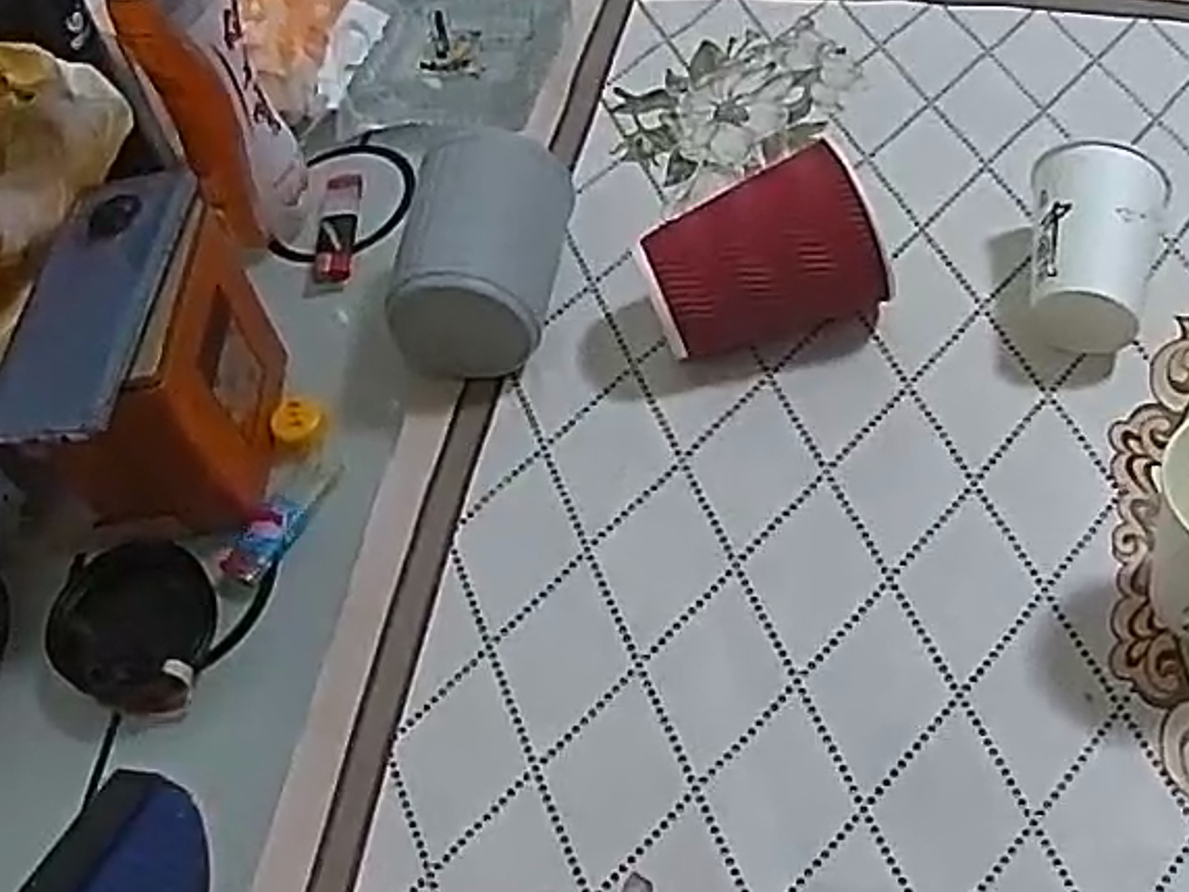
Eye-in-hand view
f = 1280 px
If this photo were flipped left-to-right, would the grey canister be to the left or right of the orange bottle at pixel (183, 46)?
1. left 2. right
1.
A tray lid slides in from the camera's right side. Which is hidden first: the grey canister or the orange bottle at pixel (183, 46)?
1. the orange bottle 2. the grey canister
2.
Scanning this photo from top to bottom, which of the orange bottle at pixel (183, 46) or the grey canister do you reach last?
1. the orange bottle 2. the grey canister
2.
